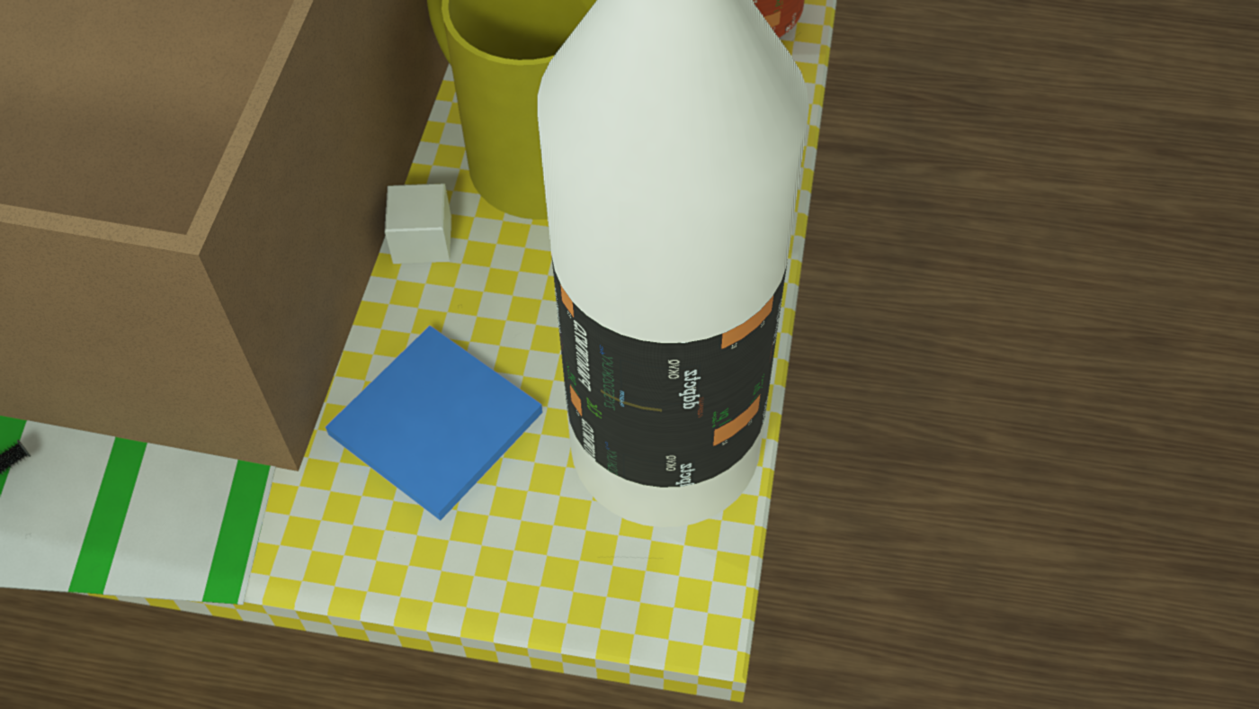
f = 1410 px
Prompt: Camera distance of the spot at pixel 1191,88? I need it in inches.
Response: 66.1

Prompt: The spot at pixel 734,627 is how far from the camera? I need it in inches.
Response: 24.0

Prompt: What's the z-distance of the spot at pixel 102,70 from the camera? I need it in inches.
Response: 30.6

Prompt: Let me check the distance from the spot at pixel 488,130 to the cube at 418,223. I need it in inches.
Response: 2.3

Prompt: Say how far the spot at pixel 1191,88 is from the tile at 434,421. I need it in inches.
Response: 52.0

Prompt: Tell me the distance from the camera to the cube at 418,223. I need it in inches.
Response: 27.1

Prompt: I want to know how far the tile at 434,421 is from the camera. I need it in inches.
Response: 25.8

